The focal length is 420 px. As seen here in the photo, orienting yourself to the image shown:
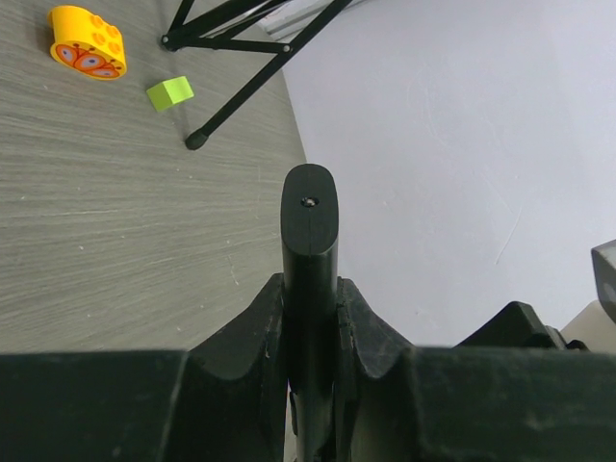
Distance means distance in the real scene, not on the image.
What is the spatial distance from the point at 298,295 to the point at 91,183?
0.314 metres

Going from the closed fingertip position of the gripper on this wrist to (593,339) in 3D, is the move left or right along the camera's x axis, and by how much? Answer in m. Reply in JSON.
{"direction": "right", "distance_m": 0.135}

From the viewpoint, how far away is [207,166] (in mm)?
520

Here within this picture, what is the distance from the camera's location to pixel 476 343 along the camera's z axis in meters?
0.203

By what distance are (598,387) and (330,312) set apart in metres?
0.076

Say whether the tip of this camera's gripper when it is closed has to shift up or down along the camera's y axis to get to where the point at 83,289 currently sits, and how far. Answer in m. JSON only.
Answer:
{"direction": "down", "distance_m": 0.026}

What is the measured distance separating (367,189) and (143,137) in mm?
515

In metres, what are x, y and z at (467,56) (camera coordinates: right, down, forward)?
(0.302, -0.331, 0.778)

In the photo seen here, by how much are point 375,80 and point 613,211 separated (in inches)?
19.65

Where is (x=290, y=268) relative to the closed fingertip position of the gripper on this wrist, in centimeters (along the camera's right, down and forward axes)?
(-0.4, -1.0, -5.2)

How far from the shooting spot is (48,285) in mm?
294

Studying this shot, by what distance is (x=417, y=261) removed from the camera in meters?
0.832

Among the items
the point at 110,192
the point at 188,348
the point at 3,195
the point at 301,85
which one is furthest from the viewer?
the point at 301,85

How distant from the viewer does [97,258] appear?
0.338m

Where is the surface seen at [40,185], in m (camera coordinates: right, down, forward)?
(-0.197, -0.034, 0.309)

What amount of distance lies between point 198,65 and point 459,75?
1.626 ft

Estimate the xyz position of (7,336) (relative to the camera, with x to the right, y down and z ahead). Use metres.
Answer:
(-0.188, 0.066, 0.261)

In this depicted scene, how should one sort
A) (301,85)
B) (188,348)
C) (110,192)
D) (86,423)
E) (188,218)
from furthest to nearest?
(301,85) → (188,218) → (188,348) → (110,192) → (86,423)

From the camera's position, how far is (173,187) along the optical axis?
1.474ft

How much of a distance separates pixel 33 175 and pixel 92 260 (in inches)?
2.97

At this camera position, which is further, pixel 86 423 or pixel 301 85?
pixel 301 85

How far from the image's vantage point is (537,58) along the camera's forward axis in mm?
739

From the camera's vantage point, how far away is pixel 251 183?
0.616 meters

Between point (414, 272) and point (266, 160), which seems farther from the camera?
point (414, 272)

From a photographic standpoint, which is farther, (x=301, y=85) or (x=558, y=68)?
(x=301, y=85)

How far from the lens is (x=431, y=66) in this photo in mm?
801

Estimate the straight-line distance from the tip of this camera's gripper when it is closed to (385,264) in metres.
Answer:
0.722
